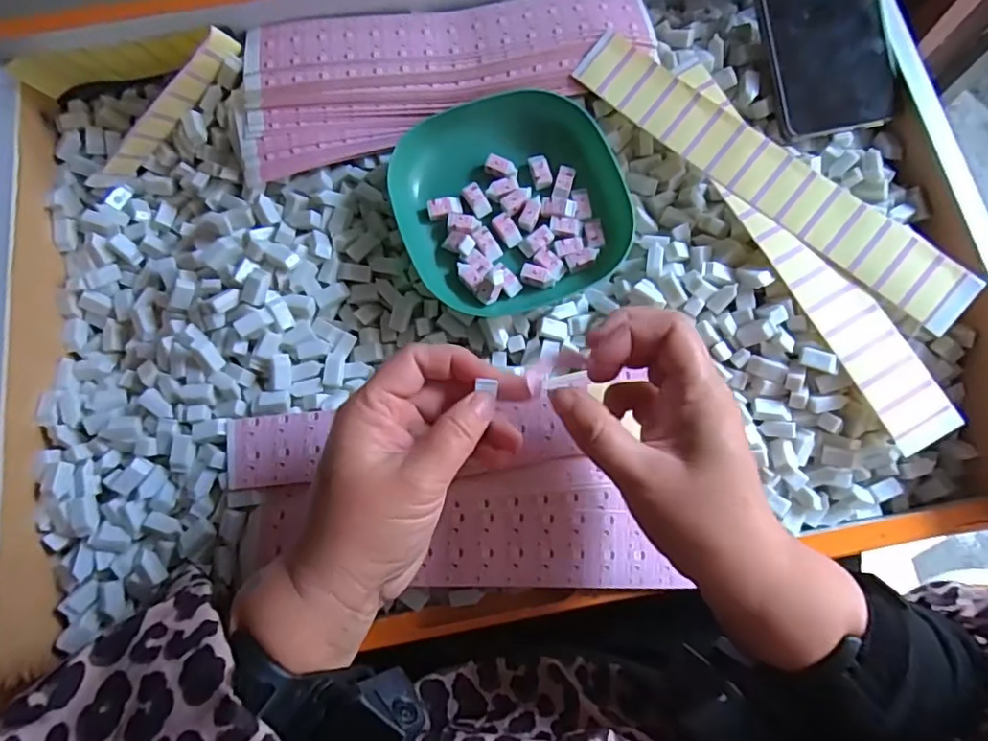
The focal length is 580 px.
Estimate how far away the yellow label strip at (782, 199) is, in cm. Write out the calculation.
Endpoints: (592, 50), (962, 311)
Real size ≈ 27.6 cm
Size in pixels = √((962 − 592)² + (311 − 50)²) = 453 px
Distance = focal length × real size / size in pixels = 580 × 27.6 / 453 = 35.3 cm
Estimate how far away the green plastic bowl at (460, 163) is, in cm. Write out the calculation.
Endpoints: (402, 243), (621, 171)
Real size ≈ 14.4 cm
Size in pixels = √((621 − 402)² + (243 − 171)²) = 231 px
Distance = focal length × real size / size in pixels = 580 × 14.4 / 231 = 36.2 cm
